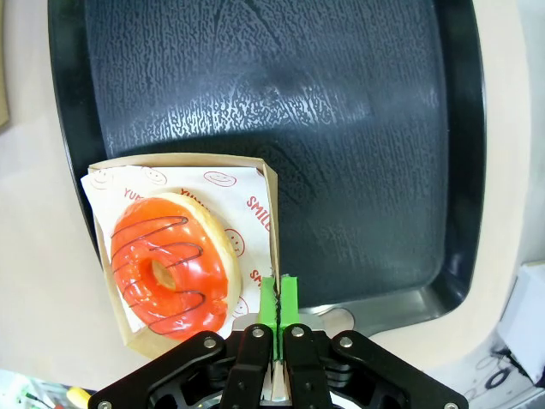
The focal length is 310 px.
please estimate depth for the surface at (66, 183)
Roughly 21.4 centimetres.
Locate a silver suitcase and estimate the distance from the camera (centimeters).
I can't find the silver suitcase in this picture.
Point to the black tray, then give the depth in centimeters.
(340, 129), 19.8 centimetres
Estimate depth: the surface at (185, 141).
Roughly 20.0 centimetres.
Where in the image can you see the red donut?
(173, 265)
